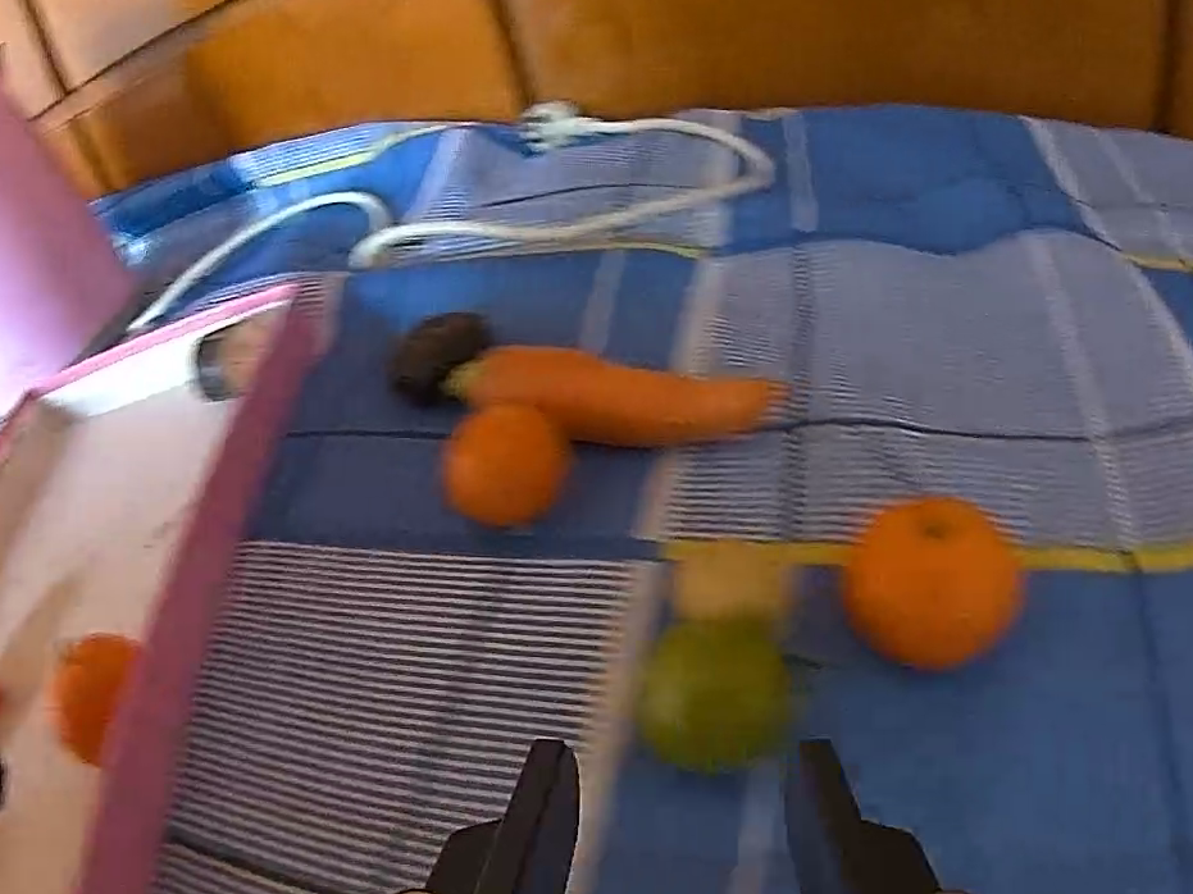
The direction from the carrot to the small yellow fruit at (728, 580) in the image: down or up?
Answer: down
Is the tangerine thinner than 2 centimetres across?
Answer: No
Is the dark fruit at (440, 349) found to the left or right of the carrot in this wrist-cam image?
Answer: left
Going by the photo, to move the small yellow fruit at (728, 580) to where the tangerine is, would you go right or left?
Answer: left
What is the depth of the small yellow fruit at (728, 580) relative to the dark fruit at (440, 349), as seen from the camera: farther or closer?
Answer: closer
